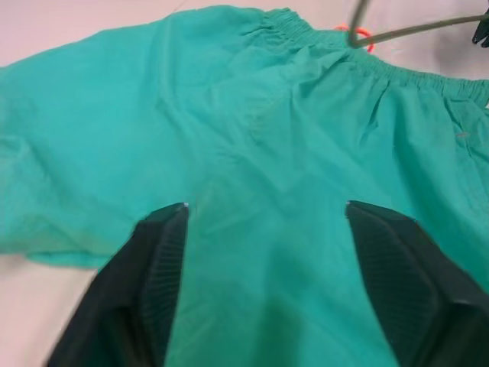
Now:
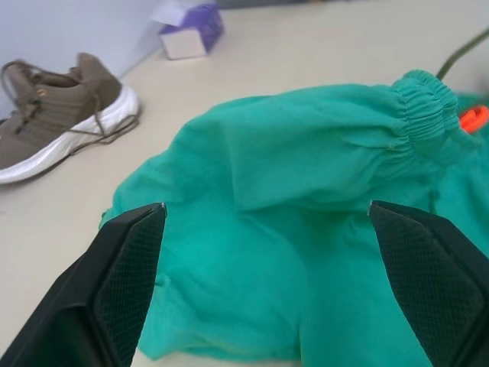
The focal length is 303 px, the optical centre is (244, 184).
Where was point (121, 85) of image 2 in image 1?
out of view
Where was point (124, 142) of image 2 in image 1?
out of view
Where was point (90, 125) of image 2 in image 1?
out of view
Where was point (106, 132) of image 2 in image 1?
out of view
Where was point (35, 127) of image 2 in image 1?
out of view
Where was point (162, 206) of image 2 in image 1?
on the gripper
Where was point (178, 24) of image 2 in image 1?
out of view
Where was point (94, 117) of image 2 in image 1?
out of view
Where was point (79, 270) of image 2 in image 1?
on the gripper
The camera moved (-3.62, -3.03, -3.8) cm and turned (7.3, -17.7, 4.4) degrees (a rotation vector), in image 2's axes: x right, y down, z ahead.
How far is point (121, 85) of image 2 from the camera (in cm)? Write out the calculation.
Same point in image 1: out of view, so can't triangulate
Depth ~ 47.9 cm
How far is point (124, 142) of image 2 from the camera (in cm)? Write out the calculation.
Same point in image 1: out of view, so can't triangulate
Depth ~ 44.9 cm
